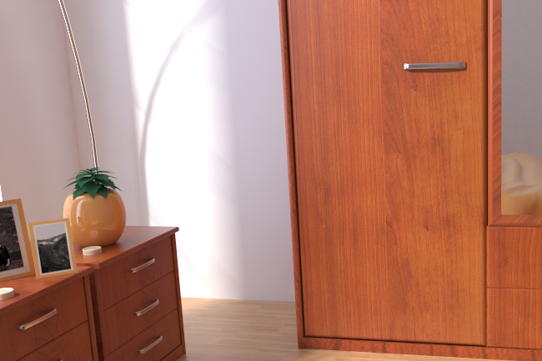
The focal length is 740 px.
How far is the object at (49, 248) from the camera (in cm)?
182.9
